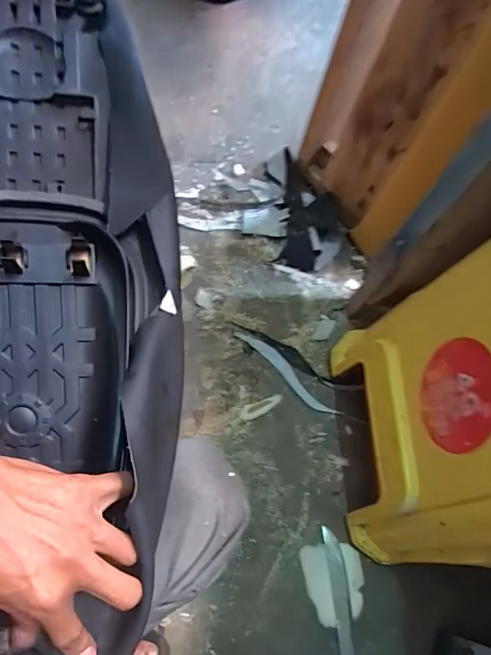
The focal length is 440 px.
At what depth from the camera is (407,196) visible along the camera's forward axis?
76.8 cm

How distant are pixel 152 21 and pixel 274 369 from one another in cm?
77.0

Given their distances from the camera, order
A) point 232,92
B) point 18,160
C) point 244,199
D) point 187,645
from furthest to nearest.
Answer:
point 232,92 → point 244,199 → point 187,645 → point 18,160

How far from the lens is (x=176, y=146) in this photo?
91.4 cm

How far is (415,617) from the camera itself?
0.602 meters

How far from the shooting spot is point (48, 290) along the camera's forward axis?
0.370m

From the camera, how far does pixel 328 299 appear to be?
824mm

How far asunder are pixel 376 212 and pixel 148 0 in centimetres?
67.2

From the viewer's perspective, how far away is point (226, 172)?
2.978 ft

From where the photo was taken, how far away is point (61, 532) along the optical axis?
0.229 m

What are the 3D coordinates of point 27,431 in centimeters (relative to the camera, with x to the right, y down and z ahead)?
(-19.0, 9.1, 34.6)

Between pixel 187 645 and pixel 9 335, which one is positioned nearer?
pixel 9 335

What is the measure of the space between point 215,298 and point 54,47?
1.329 feet

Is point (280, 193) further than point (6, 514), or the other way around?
point (280, 193)

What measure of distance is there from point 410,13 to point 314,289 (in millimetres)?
355

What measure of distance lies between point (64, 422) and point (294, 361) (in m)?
0.467

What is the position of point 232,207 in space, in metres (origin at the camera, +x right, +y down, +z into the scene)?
(-0.036, -0.199, 0.874)

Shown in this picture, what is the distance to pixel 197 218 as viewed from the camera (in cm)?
84.9

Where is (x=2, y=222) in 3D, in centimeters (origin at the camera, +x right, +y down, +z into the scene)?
(-21.2, -8.5, 38.1)

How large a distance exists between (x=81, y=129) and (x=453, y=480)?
522 millimetres

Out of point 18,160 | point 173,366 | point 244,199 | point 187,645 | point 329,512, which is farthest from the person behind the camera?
point 244,199

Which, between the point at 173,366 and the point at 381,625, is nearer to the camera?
the point at 173,366

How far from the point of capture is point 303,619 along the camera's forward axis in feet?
1.888
